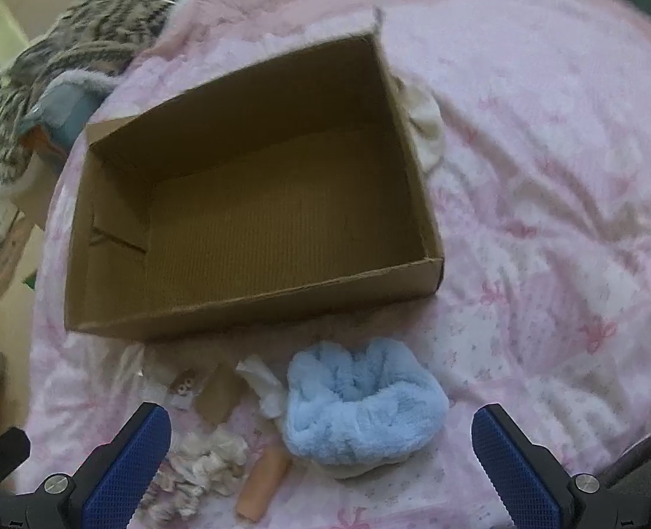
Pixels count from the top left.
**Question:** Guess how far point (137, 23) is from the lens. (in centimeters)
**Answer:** 73.7 centimeters

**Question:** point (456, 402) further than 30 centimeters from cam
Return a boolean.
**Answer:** false

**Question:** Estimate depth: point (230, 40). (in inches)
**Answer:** 32.1 inches

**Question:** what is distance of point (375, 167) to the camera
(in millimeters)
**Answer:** 313 millimeters

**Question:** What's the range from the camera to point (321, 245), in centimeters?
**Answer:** 30.4 centimeters

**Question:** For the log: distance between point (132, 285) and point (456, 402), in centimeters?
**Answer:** 31.1 centimeters

